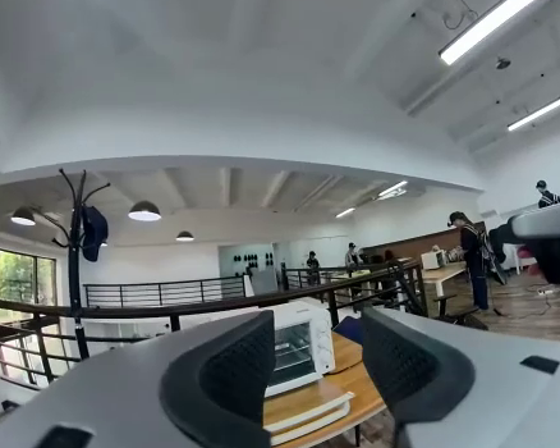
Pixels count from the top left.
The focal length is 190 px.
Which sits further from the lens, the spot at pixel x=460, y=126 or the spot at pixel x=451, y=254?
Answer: the spot at pixel x=460, y=126
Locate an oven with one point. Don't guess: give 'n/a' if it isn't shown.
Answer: x=295, y=348
